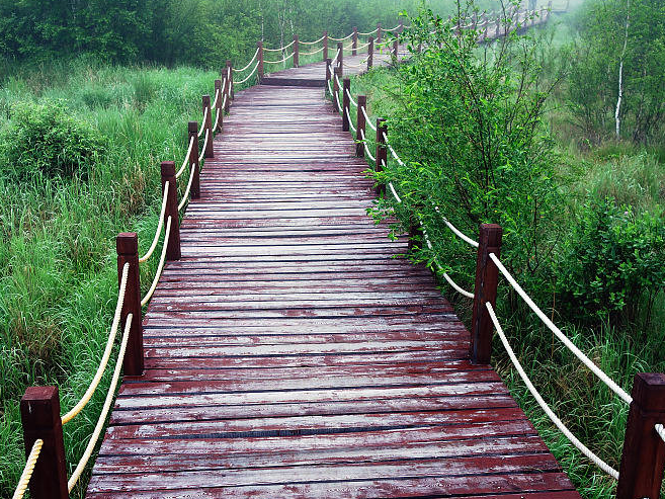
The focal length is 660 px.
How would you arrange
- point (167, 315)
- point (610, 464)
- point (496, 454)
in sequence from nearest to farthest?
point (496, 454), point (610, 464), point (167, 315)

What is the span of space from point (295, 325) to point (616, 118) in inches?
514

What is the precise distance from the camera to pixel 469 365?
4.70 m

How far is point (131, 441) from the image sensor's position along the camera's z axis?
3.74 meters

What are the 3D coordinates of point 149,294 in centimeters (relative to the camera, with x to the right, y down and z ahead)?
(-149, 36, 533)

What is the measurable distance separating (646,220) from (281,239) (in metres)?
3.71

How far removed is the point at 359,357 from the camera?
15.8 ft

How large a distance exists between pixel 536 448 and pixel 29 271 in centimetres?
487

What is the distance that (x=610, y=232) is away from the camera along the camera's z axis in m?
5.79

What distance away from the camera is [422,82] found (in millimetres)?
6224

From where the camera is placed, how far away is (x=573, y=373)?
511cm

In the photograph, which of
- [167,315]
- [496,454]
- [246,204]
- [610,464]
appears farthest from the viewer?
[246,204]

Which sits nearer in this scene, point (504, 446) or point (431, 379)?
point (504, 446)

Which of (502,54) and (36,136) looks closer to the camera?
(502,54)

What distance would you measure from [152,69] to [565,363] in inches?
673

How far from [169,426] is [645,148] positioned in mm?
13002

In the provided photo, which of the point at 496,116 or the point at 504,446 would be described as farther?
the point at 496,116

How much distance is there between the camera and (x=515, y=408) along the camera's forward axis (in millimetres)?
4165

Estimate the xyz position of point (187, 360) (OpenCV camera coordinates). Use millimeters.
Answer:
(-1045, 803, 4737)

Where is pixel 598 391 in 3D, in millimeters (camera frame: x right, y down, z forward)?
(1955, 1044, 4972)

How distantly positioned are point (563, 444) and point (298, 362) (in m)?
1.81

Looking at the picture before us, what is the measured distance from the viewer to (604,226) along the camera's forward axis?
19.4 feet

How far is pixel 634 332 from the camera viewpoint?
19.7 ft
